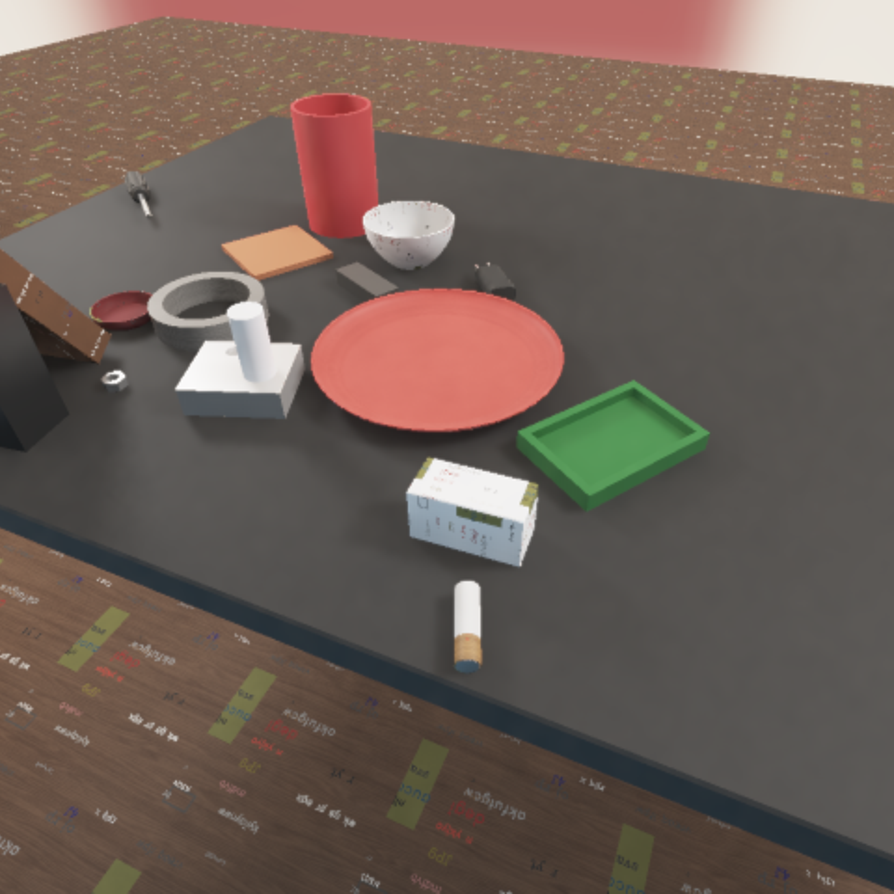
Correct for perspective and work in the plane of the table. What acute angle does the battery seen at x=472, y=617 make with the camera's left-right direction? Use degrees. About 89°
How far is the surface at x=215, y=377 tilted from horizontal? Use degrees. About 0°
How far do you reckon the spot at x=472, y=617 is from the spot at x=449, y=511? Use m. About 0.065 m
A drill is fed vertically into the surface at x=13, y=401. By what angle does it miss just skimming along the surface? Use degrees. About 0°
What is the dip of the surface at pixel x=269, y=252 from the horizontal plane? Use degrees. About 0°
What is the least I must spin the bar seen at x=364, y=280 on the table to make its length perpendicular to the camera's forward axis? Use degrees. About 51°
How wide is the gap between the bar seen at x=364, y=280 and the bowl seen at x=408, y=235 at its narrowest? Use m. About 0.023 m
